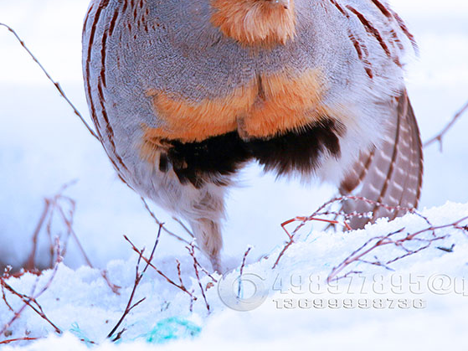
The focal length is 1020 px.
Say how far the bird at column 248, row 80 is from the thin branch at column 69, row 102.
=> ~12.2 cm
